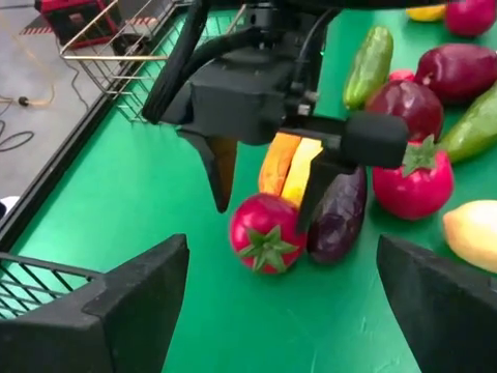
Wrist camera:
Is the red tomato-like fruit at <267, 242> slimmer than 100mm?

Yes

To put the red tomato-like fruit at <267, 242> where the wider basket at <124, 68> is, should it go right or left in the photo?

Left

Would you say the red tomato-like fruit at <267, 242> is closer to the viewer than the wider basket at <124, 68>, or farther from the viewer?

Closer

